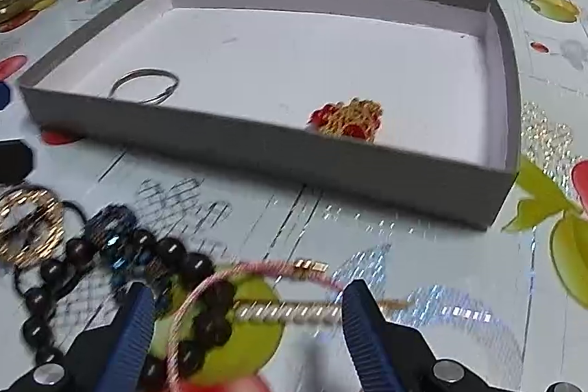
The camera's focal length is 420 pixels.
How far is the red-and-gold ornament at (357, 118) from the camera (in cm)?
21.6
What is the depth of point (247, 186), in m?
0.204
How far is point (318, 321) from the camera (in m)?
0.152
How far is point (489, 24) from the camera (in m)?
0.250
